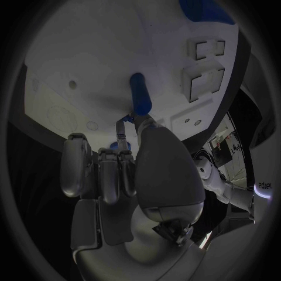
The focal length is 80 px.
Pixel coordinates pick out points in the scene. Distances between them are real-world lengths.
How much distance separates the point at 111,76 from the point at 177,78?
0.091 m

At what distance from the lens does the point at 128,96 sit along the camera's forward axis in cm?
9.2

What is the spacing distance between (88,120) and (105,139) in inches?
2.62

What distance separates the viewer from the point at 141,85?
0.215 ft

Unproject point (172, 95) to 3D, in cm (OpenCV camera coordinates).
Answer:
(5.7, -6.0, 11.7)

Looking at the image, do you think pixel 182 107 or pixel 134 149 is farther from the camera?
pixel 134 149

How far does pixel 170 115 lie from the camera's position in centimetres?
15.7

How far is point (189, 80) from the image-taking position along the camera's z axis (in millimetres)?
78

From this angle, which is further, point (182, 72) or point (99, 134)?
point (99, 134)

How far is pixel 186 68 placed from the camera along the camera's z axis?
0.079 meters

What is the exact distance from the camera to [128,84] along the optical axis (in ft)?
0.263

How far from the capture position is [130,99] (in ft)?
0.315

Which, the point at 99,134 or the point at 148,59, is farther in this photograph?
the point at 99,134

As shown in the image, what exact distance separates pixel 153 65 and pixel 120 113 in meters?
0.071

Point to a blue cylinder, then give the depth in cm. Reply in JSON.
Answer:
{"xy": [141, 94], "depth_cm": 6.1}

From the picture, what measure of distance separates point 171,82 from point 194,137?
0.289 m

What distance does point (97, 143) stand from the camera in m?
0.185

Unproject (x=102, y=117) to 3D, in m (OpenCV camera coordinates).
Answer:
(-0.058, -0.028, 0.115)
